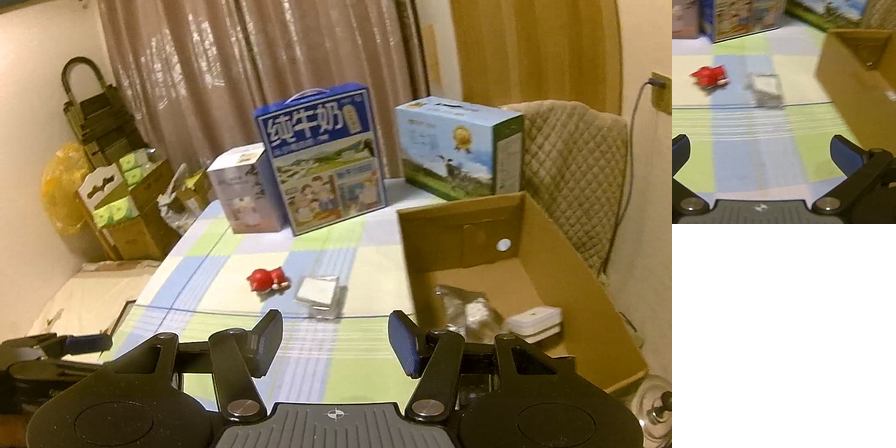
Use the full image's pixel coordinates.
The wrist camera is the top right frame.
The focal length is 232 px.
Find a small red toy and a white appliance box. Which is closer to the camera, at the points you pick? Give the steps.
Small red toy: pixel (710, 76), depth: about 44.6 cm
White appliance box: pixel (674, 1), depth: about 51.8 cm
Compare the depths: 44.6 < 51.8
Closer: small red toy
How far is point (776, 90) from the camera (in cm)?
45.1
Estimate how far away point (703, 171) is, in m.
0.332
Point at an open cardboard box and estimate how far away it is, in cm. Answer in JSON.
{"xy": [857, 83], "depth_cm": 39.2}
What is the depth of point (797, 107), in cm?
46.5
